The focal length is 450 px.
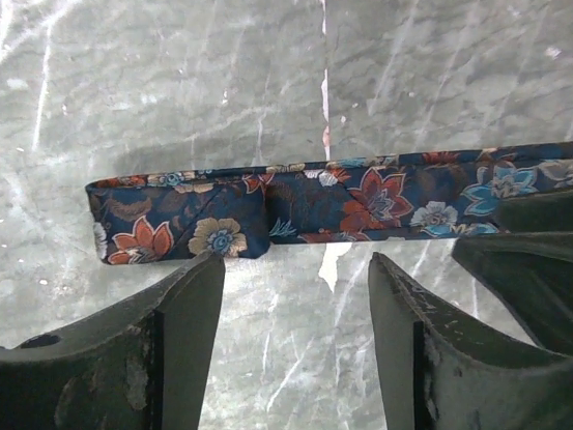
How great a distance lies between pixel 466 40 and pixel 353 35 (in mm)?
57

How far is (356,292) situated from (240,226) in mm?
87

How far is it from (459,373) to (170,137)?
0.644ft

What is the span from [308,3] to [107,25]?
0.093 m

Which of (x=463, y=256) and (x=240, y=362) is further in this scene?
(x=240, y=362)

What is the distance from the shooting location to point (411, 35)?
0.212 metres

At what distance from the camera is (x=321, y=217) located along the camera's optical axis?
0.718ft

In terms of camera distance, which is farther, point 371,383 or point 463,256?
point 371,383

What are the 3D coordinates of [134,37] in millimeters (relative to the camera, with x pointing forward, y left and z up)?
(209, 70, 82)

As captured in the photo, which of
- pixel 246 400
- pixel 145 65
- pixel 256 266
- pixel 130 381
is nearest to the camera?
pixel 130 381

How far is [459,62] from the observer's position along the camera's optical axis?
216 millimetres

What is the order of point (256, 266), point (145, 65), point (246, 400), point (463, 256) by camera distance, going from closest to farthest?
point (463, 256) → point (145, 65) → point (256, 266) → point (246, 400)

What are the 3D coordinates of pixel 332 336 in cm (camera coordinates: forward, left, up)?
(25.1, -2.6, -6.8)

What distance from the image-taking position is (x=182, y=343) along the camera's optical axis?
0.096 metres

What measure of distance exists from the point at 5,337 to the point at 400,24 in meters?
0.259

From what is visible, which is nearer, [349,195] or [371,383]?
[349,195]

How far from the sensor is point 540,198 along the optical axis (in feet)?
0.605

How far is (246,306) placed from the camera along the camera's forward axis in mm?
245

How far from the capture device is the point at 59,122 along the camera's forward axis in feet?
0.715

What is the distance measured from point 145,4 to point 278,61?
6.5cm

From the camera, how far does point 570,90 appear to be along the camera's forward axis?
221 mm

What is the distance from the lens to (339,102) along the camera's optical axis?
21.9 centimetres

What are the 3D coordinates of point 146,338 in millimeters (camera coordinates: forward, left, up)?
(80, 24, -22)
